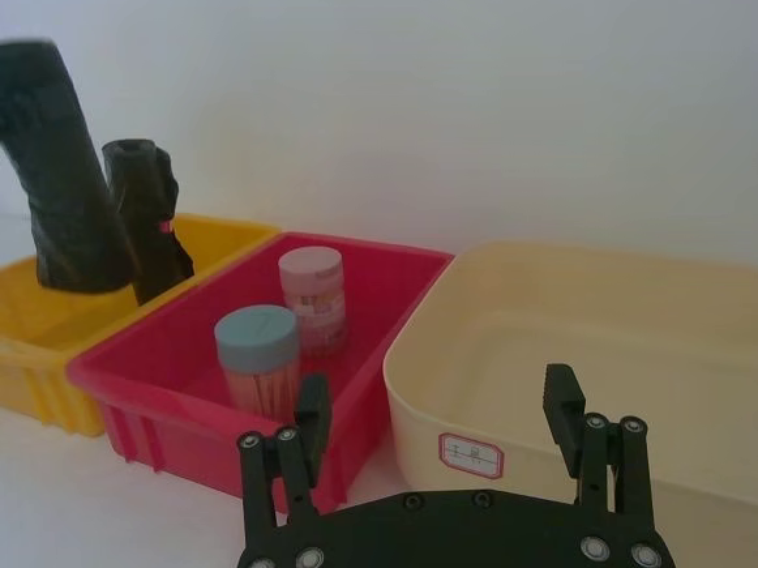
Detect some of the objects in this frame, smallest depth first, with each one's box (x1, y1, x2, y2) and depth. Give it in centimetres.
1. pink jar: [214, 304, 300, 422]; 29.7 cm
2. black plastic bag roll: [0, 40, 134, 292]; 33.3 cm
3. red plastic bin: [68, 234, 451, 512]; 36.1 cm
4. pink jar: [278, 245, 346, 355]; 38.9 cm
5. black plastic bag roll: [103, 140, 194, 304]; 42.2 cm
6. yellow plastic bin: [0, 214, 279, 436]; 45.4 cm

